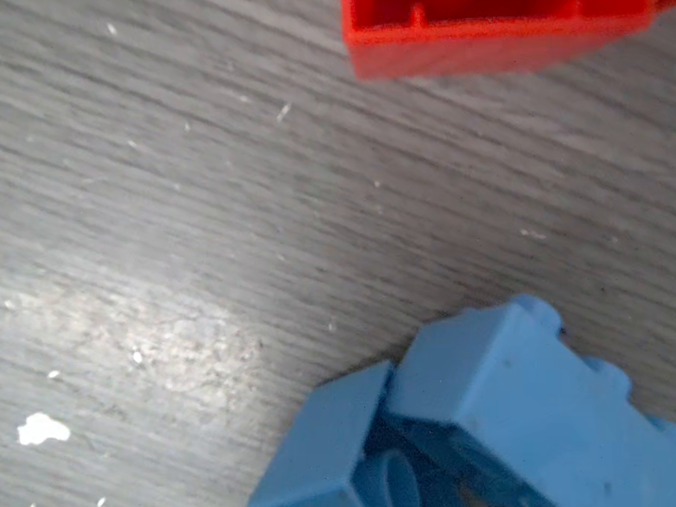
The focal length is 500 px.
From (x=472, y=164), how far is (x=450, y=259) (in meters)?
0.018

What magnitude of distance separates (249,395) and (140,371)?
23 mm

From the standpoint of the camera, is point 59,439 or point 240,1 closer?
point 240,1

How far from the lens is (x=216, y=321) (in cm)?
10.4

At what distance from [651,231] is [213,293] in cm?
8.7

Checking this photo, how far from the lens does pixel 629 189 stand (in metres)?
0.091

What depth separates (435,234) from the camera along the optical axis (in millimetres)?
96

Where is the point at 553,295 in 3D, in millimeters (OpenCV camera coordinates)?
(43, 8, 97)

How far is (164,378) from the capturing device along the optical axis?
107mm

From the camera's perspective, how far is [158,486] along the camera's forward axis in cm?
11.3

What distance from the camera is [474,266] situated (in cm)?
9.7

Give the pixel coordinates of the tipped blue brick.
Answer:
(579, 470)

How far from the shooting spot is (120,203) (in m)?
0.100

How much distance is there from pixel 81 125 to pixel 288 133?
39 millimetres

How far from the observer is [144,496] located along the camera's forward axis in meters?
0.114

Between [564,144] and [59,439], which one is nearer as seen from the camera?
[564,144]

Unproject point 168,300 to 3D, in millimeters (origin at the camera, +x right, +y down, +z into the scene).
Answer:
(-34, 9, 104)
